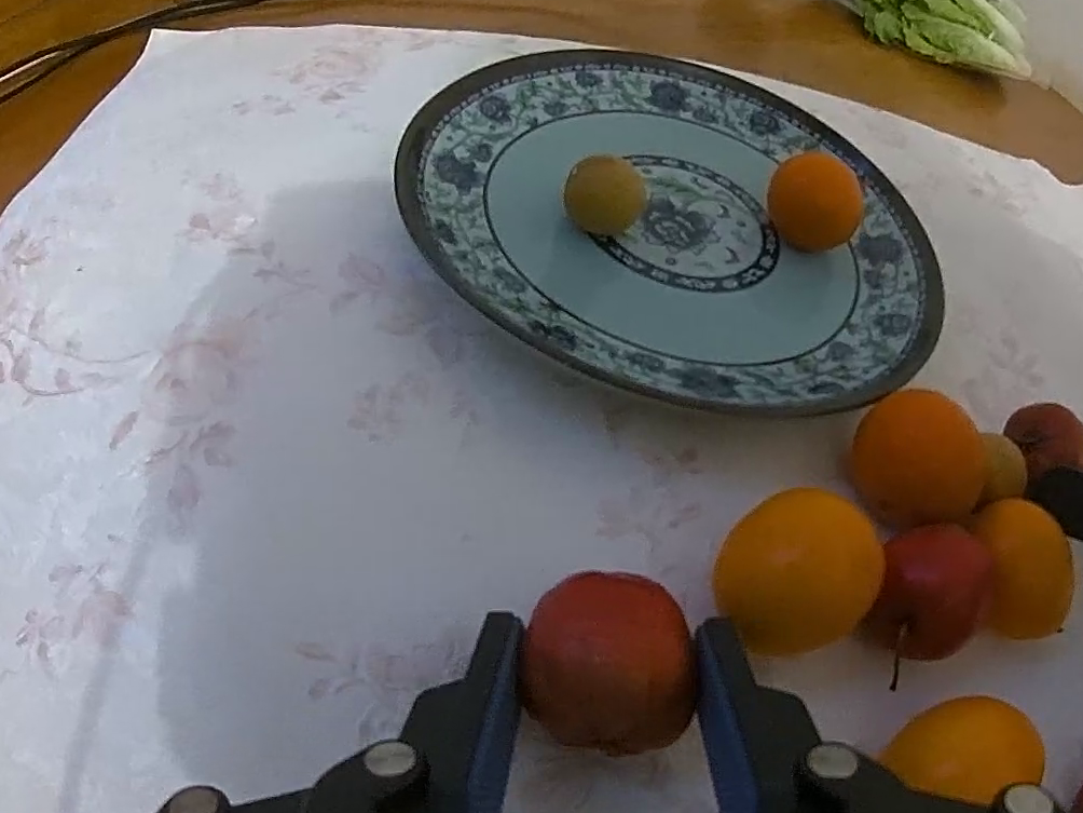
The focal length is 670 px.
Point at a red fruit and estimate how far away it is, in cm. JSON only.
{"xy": [608, 669], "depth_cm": 10.3}
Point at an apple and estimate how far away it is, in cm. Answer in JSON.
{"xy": [932, 601], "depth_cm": 12.5}
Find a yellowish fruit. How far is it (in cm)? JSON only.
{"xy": [800, 567], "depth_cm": 11.9}
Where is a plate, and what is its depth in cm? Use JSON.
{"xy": [693, 309], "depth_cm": 18.0}
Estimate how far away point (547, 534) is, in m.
0.14
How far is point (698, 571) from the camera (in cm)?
14.6
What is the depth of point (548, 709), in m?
0.11
